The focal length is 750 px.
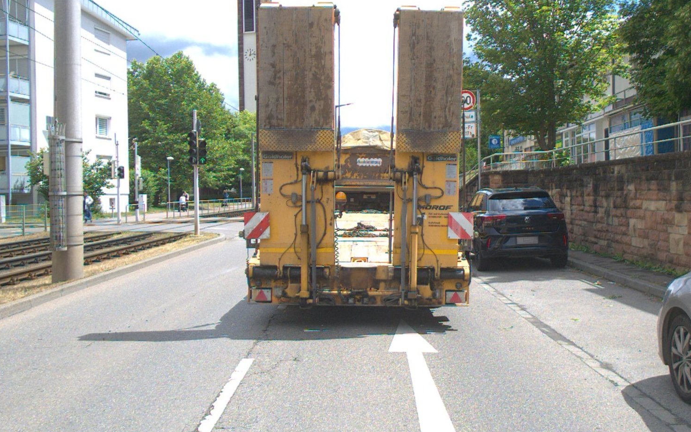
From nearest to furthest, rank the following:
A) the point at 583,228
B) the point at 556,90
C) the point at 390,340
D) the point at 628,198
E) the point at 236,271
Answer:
the point at 390,340, the point at 628,198, the point at 236,271, the point at 583,228, the point at 556,90

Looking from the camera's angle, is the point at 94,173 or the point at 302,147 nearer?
the point at 302,147

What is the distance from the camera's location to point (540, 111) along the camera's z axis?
1019 inches

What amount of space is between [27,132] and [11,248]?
75.8 feet

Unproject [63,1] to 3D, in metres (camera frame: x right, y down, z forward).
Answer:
(-4.81, -3.49, 12.95)

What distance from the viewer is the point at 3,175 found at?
44777mm

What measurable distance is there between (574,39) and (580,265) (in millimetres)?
14973

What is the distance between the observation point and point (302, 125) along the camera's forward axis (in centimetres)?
824

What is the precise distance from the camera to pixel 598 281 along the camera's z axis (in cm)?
1226

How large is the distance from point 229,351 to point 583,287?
653 cm

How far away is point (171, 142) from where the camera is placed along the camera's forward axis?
63489 millimetres

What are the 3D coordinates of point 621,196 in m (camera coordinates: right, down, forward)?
(5.27, -0.36, 14.15)

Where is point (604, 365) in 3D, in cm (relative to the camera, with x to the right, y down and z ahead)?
(231, 127, 666)

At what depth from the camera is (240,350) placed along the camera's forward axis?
24.7 ft

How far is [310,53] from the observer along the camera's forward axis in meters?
8.18

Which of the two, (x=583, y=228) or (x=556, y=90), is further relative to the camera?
(x=556, y=90)

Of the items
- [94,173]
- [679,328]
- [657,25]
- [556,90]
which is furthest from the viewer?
[94,173]

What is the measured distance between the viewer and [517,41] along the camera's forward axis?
26.8 meters

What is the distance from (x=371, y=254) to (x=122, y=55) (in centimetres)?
4953

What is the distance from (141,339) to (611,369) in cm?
471

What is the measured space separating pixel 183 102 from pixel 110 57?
1242 centimetres

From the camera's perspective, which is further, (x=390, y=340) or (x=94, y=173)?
(x=94, y=173)

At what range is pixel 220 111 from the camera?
66469 mm
